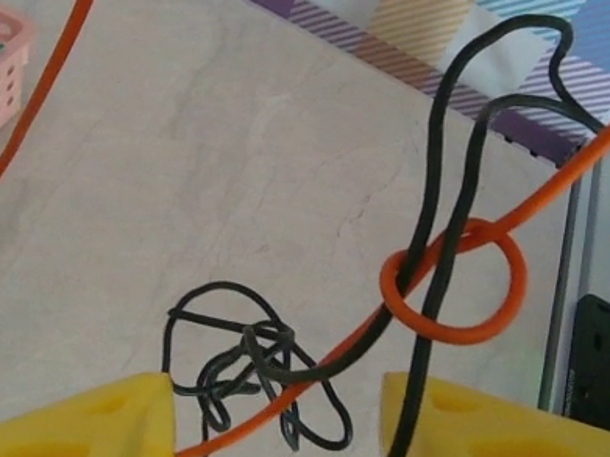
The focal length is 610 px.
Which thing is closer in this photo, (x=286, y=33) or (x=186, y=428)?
(x=186, y=428)

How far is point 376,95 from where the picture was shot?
23.50 inches

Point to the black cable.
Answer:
[512,24]

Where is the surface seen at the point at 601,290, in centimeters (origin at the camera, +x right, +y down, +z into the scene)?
(25.2, 5.2, 54.1)

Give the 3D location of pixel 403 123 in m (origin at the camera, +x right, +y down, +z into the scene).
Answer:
(0.093, -0.100, 0.585)

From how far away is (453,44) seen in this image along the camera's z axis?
25.50 inches

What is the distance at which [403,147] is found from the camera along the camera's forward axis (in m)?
0.57

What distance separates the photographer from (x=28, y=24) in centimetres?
39.3

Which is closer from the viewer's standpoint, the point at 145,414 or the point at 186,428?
the point at 145,414

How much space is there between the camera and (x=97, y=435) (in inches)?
2.86

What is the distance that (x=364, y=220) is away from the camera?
501mm

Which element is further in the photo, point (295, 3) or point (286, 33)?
point (295, 3)

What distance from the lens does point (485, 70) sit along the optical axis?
654 mm

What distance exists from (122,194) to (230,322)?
0.405 ft

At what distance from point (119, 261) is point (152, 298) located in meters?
0.04

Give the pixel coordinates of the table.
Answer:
(170, 156)

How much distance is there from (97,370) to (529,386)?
0.30 m

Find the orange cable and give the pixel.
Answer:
(453,337)

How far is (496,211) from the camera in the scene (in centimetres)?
55.7

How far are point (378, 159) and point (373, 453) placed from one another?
0.25 m
